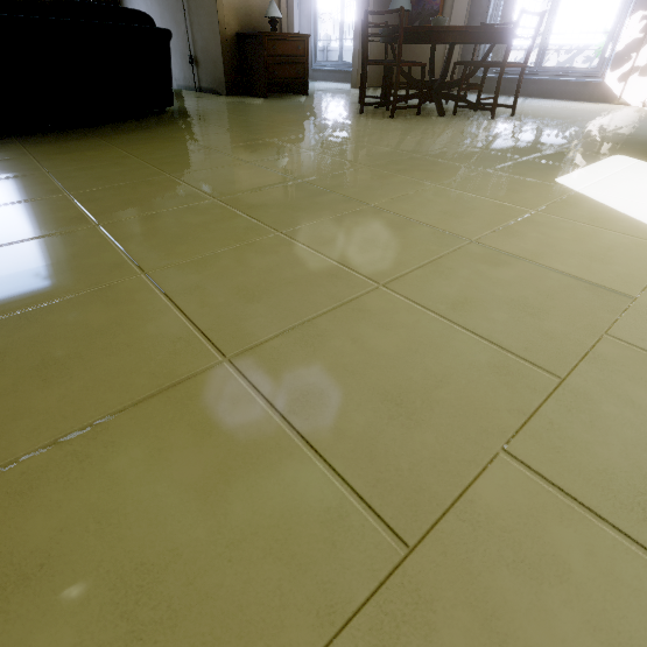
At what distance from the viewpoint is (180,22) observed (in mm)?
5870

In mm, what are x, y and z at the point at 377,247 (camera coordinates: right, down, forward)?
(184, -265, 1285)

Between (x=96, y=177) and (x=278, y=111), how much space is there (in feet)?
9.68

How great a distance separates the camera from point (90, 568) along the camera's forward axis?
1.59 ft

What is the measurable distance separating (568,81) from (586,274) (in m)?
6.28

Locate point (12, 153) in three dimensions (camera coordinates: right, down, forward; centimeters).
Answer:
(-203, -112, 235)

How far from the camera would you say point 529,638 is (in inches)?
17.6

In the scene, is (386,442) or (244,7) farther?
(244,7)

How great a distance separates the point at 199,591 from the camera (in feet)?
1.54

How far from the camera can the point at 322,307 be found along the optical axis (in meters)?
0.98

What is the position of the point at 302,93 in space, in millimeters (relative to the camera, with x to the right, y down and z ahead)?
(-345, -3745, 5921)

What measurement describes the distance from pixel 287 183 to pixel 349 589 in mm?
1774

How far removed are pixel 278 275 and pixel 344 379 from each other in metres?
0.46

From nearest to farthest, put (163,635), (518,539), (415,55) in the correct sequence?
(163,635), (518,539), (415,55)

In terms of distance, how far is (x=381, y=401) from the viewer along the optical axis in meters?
0.73

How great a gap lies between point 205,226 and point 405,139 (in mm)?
2166

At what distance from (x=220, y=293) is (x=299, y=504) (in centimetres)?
63

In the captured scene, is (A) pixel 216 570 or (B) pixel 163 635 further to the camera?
(A) pixel 216 570

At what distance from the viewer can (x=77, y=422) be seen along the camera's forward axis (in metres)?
0.67

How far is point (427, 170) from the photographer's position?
7.02 feet

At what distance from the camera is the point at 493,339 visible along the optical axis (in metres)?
0.89

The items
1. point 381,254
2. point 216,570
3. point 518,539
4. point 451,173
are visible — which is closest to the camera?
point 216,570

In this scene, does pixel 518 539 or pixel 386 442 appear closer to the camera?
pixel 518 539
